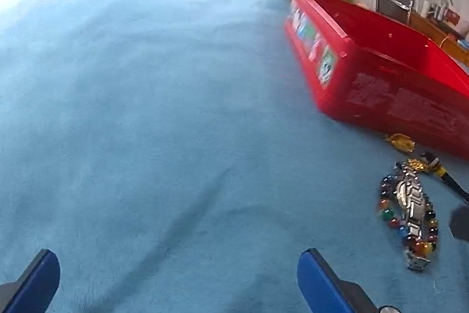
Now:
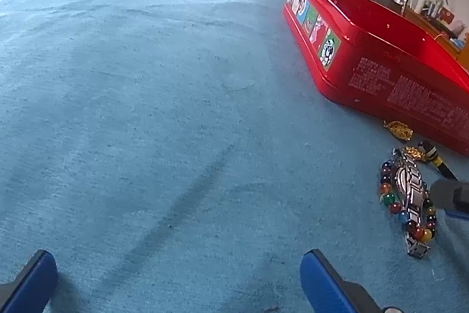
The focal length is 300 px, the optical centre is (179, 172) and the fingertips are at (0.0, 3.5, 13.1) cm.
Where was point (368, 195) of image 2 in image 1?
[366, 211]
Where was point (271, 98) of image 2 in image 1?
[269, 118]
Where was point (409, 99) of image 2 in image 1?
[410, 110]
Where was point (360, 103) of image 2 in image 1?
[360, 118]
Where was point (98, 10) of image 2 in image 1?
[101, 38]
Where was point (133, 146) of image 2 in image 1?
[133, 172]
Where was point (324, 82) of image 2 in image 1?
[323, 99]
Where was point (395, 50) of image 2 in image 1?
[392, 64]
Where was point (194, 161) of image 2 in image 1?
[192, 185]
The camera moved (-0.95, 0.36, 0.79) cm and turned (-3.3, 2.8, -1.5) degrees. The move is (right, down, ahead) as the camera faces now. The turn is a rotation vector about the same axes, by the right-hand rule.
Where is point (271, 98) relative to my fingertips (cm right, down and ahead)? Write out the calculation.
Same point in image 1: (269, 118)
Lens distortion: too large to triangulate
Depth ≈ 20.7 cm
Right of the camera ≈ 6.8 cm
Down from the camera ≈ -5.5 cm
Offset = (right, down, depth) − fingertips = (6.8, -5.5, 20.7) − (0.0, 3.5, 13.1) = (6.8, -9.0, 7.6) cm
Would the fingertips close on that exact spot? no
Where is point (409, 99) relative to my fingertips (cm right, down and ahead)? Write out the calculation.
Same point in image 1: (410, 110)
Lens distortion: too large to triangulate
Depth ≈ 19.9 cm
Right of the camera ≈ 20.2 cm
Down from the camera ≈ -6.4 cm
Offset = (right, down, depth) − fingertips = (20.2, -6.4, 19.9) − (0.0, 3.5, 13.1) = (20.2, -9.9, 6.8) cm
Would the fingertips close on that exact spot? no
